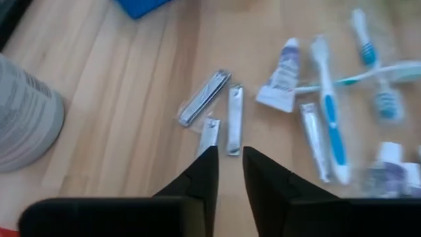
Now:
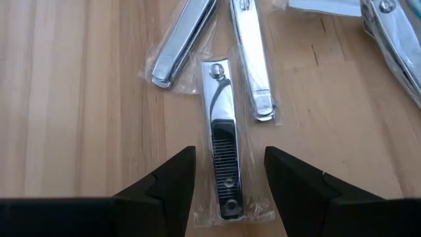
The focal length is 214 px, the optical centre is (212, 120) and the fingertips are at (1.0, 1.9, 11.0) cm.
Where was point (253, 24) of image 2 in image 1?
[238, 104]
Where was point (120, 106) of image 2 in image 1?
[160, 131]
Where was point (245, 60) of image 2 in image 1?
[229, 122]
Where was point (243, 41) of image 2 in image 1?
[230, 112]
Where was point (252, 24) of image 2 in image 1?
[237, 104]
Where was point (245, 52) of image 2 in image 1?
[230, 117]
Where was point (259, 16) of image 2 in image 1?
[243, 100]
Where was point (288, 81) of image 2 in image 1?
[251, 135]
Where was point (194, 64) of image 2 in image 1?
[203, 117]
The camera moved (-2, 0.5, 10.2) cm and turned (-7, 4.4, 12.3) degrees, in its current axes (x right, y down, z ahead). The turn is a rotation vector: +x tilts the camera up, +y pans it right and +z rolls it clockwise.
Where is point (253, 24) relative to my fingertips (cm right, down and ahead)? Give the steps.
In image 1: (238, 104)
Lens distortion: small
Without the rotation = (238, 104) rotated by (7, -4.4, -12.3) degrees = (215, 74)
Shift in y = 74 - 24 = 50 px
Pixels from centre = 74 - 120 = -46 px
Depth = (focal length * move down - pixels from centre * move ahead) / shift = (214 * 0.5 - (-46) * 10.2) / 50 = (107 - (-469.2)) / 50 = 576.2 / 50 = 11.5 cm
Right of the camera = (x - centre x) * depth / focal length = (253 - 212) * 11.5 / 214 = 2.2 cm
Down from the camera = (y - centre y) * depth / focal length = (24 - 120) * 11.5 / 214 = -5.2 cm
Offset = (right, down, depth) - fingertips = (2.2, -5.2, 11.5) - (1.0, 1.9, 11.0) = (1.2, -7.1, 0.5) cm
Between the fingers? no
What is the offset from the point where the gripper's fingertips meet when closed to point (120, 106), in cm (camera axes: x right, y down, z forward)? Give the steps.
In image 1: (160, 131)
Lens distortion: small
Without the rotation = (160, 131) rotated by (7, -4.4, -12.3) degrees = (143, 118)
Shift in x = 143 - 120 = 23 px
Pixels from centre = 143 - 212 = -69 px
Depth = (focal length * move right - pixels from centre * move ahead) / shift = (214 * (-2) - (-69) * 10.2) / 23 = (-428 - (-703.8)) / 23 = 275.8 / 23 = 12.0 cm
Right of the camera = (x - centre x) * depth / focal length = (120 - 212) * 12.0 / 214 = -5.2 cm
Down from the camera = (y - centre y) * depth / focal length = (106 - 120) * 12.0 / 214 = -0.8 cm
Offset = (right, down, depth) - fingertips = (-5.2, -0.8, 12.0) - (1.0, 1.9, 11.0) = (-6.2, -2.7, 1.0) cm
Between the fingers? no
